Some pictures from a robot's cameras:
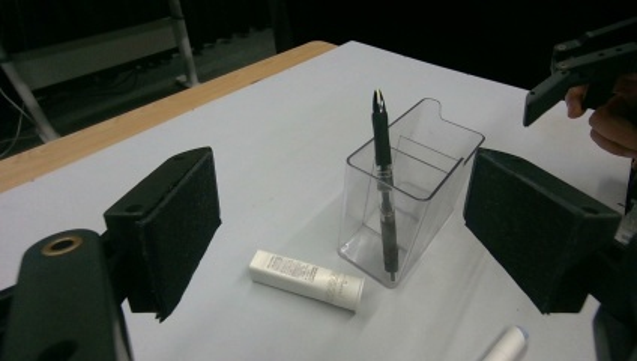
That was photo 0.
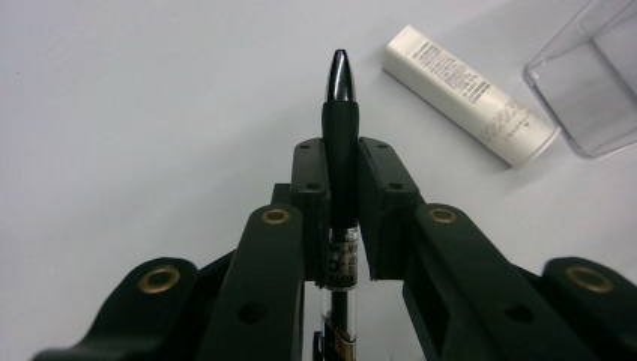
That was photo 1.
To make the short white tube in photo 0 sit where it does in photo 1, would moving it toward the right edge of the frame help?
yes
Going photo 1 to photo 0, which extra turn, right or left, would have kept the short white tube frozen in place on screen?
left
